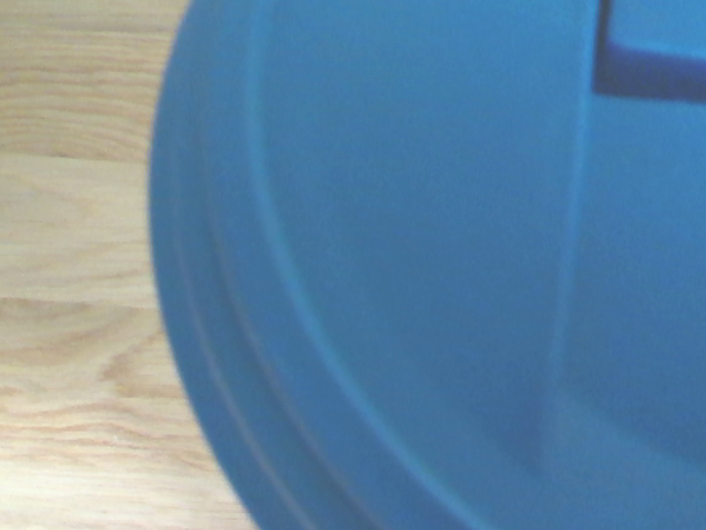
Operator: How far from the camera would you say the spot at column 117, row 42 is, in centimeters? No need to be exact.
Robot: The depth is 36 cm.
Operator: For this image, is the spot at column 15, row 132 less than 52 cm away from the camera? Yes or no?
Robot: Yes
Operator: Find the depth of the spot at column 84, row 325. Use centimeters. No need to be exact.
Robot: Approximately 32 cm.
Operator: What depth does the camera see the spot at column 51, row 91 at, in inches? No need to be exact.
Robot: I'd estimate 14 in.
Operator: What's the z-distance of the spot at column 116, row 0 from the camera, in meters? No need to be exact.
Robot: Around 0.37 m.
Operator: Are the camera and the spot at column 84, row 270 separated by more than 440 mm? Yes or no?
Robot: No
